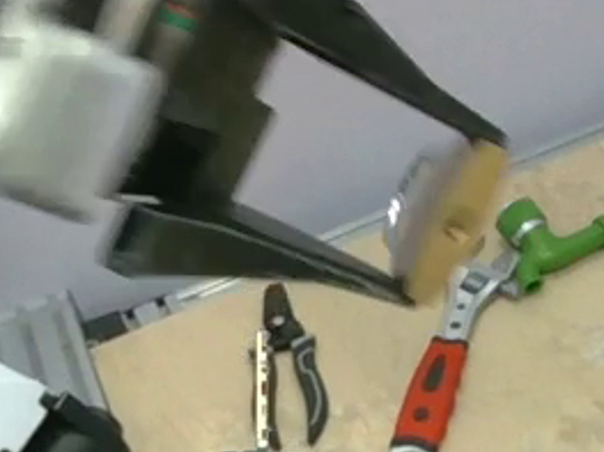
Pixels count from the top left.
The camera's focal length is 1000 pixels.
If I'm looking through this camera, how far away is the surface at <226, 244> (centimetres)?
About 31.5 cm
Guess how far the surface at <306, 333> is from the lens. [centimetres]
About 80.5 cm
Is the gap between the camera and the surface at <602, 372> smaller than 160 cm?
Yes
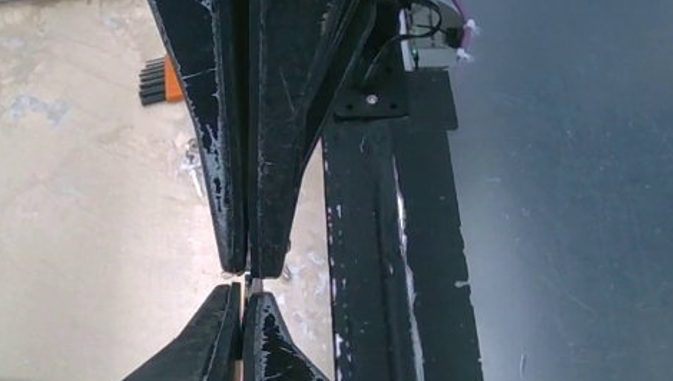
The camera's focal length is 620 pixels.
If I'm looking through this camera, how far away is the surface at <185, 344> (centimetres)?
About 10.3 cm
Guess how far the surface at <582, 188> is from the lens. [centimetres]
About 55.7 cm
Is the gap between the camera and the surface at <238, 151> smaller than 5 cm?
No
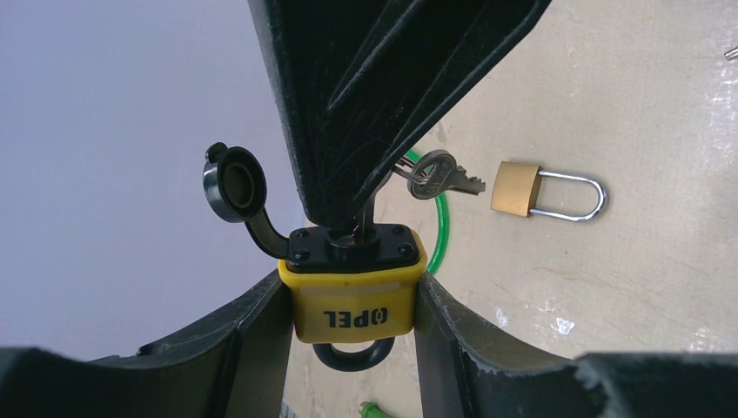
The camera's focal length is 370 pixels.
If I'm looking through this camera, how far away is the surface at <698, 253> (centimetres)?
About 29.8 cm
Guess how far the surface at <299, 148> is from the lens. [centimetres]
About 9.3 cm
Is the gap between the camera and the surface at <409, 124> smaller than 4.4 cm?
No
